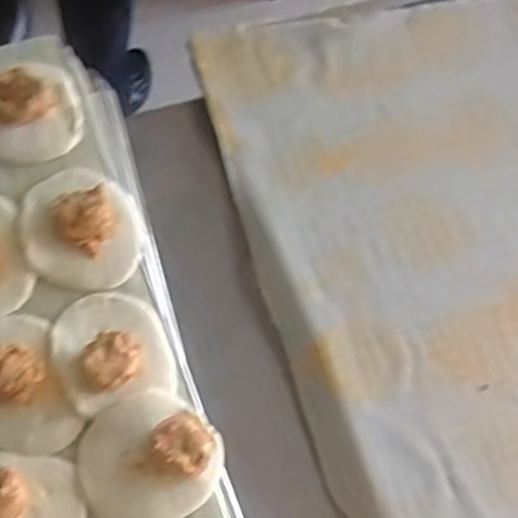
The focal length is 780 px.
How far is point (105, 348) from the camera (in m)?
0.541
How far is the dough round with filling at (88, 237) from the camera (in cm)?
59.5
